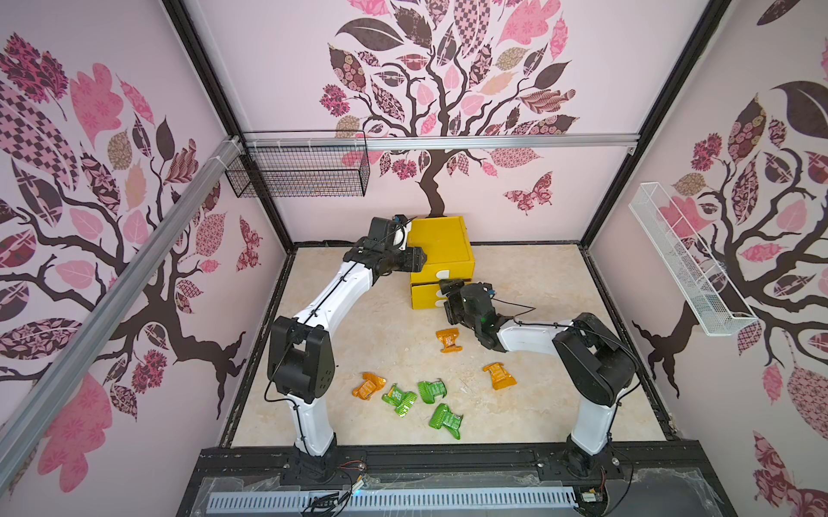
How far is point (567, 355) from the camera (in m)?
0.512
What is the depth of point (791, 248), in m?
0.580
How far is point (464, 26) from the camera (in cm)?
75.6
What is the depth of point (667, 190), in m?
0.867
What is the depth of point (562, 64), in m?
0.806
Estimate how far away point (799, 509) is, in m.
0.578
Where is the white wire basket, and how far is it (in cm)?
(703, 287), 76.2 cm
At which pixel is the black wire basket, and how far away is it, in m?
(267, 164), 1.070 m
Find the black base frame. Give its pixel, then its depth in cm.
(651, 480), 73.2 cm
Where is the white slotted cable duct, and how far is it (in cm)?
(558, 497), 71.6 cm
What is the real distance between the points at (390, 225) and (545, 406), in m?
0.637
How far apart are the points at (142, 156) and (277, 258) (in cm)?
61.0
